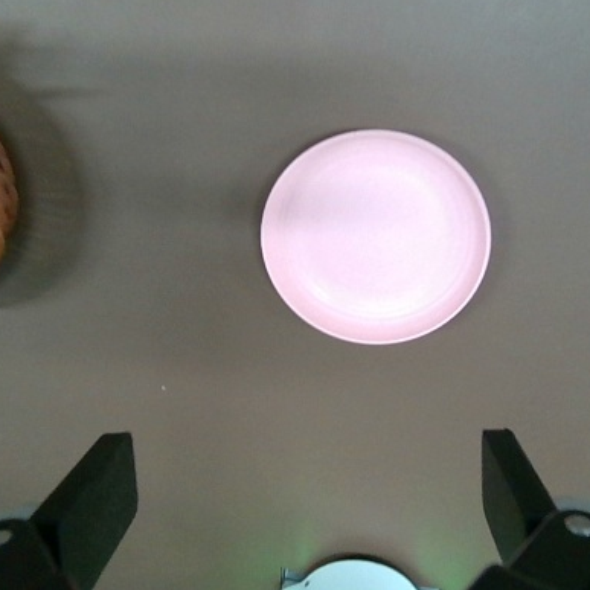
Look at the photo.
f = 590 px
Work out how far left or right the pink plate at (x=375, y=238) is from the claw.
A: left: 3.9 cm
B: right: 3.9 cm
B
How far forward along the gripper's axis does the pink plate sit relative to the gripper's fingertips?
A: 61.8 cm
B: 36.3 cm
B
